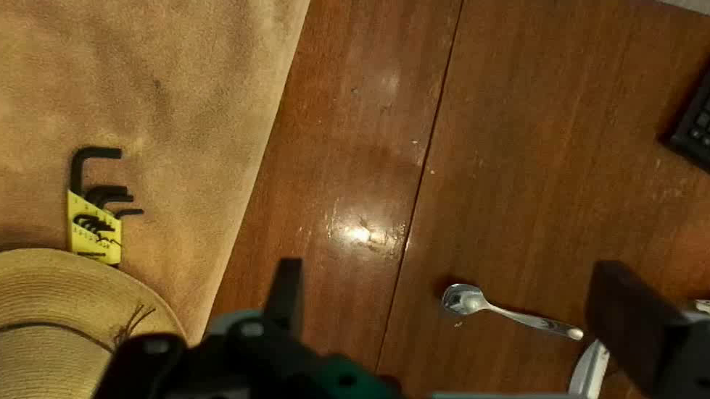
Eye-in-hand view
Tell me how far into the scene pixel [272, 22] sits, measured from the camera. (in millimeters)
It's 531 mm away.
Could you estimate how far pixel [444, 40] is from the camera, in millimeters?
571 mm or so.
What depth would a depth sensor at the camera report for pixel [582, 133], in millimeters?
Around 624 mm.
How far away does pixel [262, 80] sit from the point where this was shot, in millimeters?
Somewhere near 541 mm.
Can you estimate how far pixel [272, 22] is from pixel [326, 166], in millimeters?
Straight line: 156 mm.
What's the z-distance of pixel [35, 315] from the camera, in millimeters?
Depth: 509 mm.
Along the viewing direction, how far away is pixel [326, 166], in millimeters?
Approximately 579 mm.
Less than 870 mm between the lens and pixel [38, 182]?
Yes
